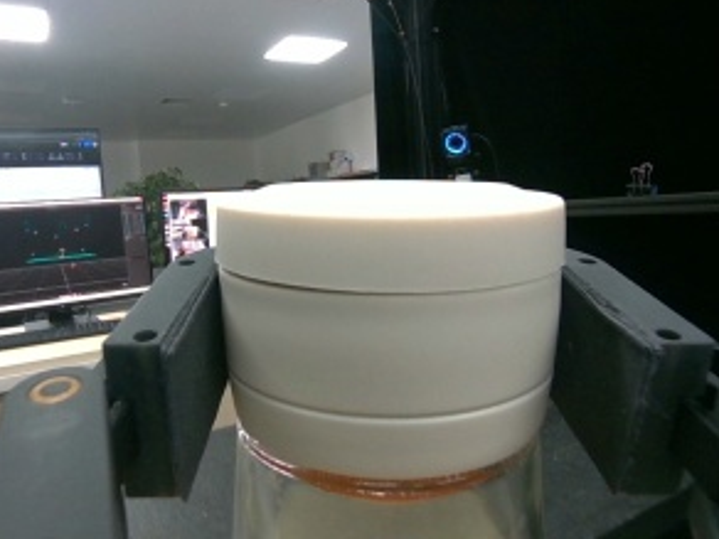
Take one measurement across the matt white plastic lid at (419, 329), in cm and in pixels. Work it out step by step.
Real size: about 5.3 cm
Opposite edges: (225, 329), (555, 329)
Size in pixels = 555 - 225 = 330 px
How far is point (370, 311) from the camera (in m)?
0.073
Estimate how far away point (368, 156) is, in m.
4.134
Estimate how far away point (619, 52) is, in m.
0.931
